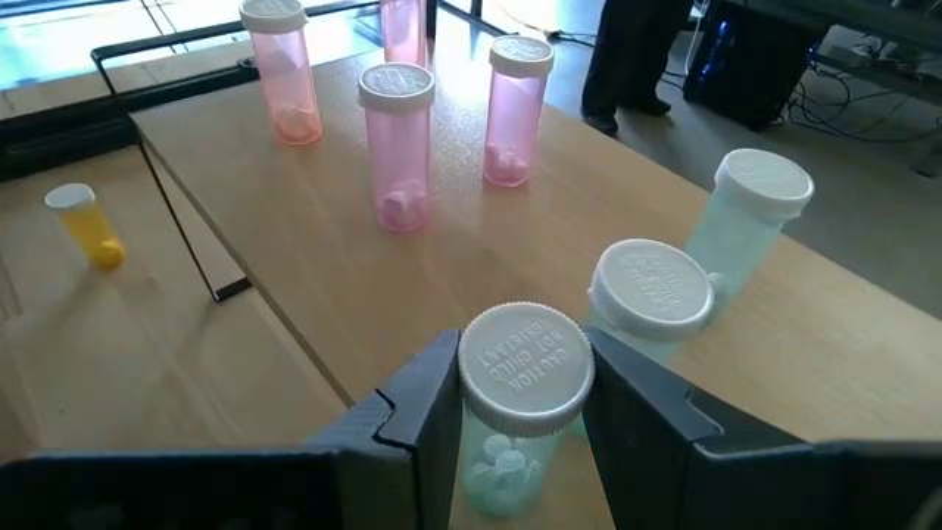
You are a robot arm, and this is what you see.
Query: Put a dot at the midpoint of the teal bottle @ (514, 420) and the orange bottle @ (84, 223): is the orange bottle @ (84, 223) to the dot's left or right?
Result: Left
Query: Nudge the teal bottle @ (514, 420) a little leftward in the picture: are the orange bottle @ (84, 223) and the teal bottle @ (514, 420) then further apart or closer together?
Result: Closer together
Query: If you spun the picture half a turn, which of the orange bottle @ (84, 223) or the teal bottle @ (514, 420) would sit lower in the frame?
Result: The orange bottle
